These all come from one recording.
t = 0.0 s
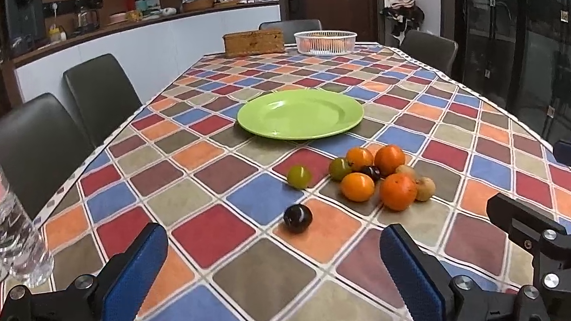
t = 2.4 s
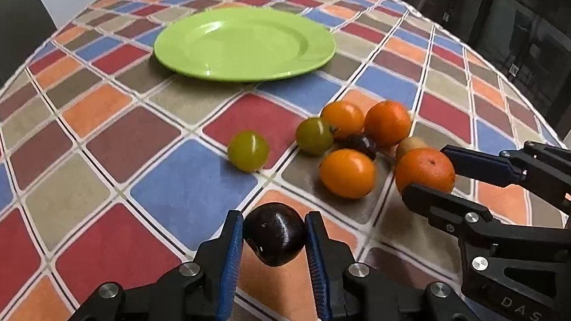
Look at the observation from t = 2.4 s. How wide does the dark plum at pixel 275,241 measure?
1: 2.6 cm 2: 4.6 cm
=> 1
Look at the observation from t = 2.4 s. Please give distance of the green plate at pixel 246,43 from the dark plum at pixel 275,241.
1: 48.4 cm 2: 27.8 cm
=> 2
